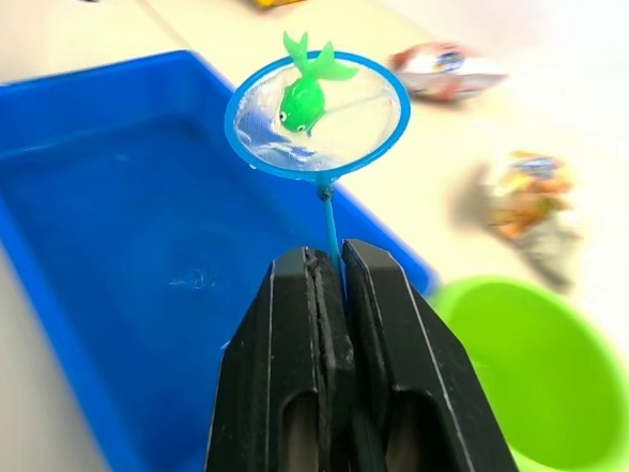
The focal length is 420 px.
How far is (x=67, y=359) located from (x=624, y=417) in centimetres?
29.1

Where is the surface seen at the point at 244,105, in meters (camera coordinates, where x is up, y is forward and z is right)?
(0.055, 0.176, -0.030)

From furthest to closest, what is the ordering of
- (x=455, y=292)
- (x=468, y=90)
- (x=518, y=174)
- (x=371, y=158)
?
1. (x=468, y=90)
2. (x=518, y=174)
3. (x=455, y=292)
4. (x=371, y=158)

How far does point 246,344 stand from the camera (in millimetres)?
64

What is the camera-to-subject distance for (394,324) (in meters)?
0.064

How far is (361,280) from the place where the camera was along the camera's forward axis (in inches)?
2.86

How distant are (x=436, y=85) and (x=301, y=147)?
0.437 m

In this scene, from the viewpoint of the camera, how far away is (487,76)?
1.745 feet

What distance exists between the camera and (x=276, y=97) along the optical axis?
0.175m

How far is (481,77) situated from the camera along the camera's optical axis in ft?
1.745

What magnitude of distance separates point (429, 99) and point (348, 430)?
0.587 m

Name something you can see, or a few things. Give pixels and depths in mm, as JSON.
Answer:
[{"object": "green toy fish", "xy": [305, 95], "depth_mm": 171}]

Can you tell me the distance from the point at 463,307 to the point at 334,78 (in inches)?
6.54

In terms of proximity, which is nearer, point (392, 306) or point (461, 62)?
point (392, 306)

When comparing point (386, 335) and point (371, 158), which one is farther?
point (371, 158)

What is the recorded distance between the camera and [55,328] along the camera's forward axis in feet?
0.669

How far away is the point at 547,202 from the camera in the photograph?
15.19 inches

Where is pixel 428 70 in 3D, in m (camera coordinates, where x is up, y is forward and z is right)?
(0.207, 0.520, 0.142)
